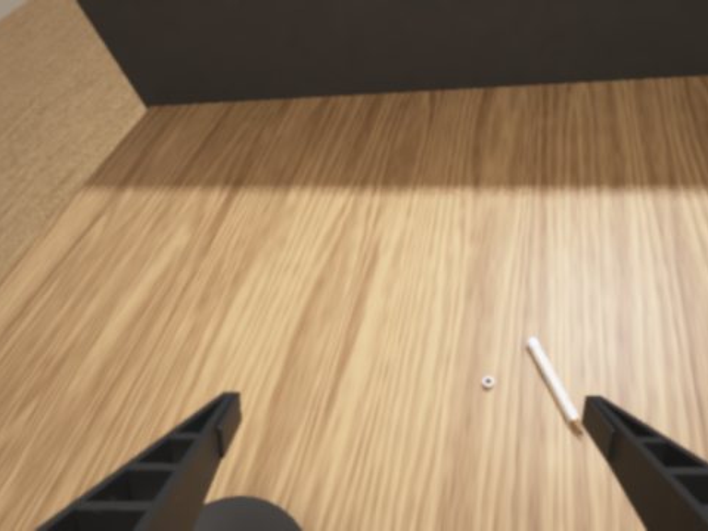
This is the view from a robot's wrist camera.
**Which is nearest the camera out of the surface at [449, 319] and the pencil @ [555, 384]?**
the pencil @ [555, 384]

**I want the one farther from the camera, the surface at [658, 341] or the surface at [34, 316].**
the surface at [34, 316]

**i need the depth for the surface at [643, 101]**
~66.1 centimeters

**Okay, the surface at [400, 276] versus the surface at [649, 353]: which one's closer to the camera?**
the surface at [649, 353]

